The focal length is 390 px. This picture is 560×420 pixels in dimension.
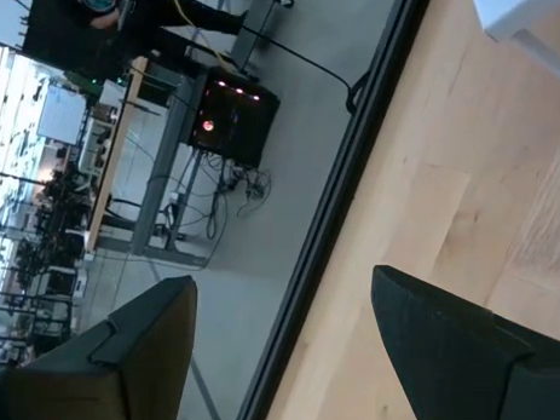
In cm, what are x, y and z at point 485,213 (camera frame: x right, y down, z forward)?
(14.2, 0.3, 28.5)

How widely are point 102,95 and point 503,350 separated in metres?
2.628

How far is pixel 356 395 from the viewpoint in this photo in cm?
33.5

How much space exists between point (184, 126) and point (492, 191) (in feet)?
7.412

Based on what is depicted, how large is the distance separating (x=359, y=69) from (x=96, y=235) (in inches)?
71.77

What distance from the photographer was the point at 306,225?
1.938 meters

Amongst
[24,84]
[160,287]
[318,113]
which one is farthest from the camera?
[24,84]

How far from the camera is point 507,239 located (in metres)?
0.268

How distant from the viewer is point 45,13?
2.295m

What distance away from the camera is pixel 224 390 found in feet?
7.256

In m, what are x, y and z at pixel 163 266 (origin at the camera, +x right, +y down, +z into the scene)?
(-1.064, 0.520, 3.492)

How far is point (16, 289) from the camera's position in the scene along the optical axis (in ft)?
11.600

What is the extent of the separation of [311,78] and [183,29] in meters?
1.198

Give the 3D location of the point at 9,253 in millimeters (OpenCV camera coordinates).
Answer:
(-2541, 409, 3428)

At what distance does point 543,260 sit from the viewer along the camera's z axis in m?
0.248

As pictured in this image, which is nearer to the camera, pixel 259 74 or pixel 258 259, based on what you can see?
pixel 258 259

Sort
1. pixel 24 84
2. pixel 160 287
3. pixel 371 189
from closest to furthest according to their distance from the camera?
pixel 160 287 < pixel 371 189 < pixel 24 84

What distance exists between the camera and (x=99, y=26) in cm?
239.0

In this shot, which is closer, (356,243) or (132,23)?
(356,243)

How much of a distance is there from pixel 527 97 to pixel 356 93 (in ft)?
4.040

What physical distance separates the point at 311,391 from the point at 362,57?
1755mm

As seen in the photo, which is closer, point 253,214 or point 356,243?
point 356,243

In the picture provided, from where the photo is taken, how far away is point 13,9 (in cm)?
253.0
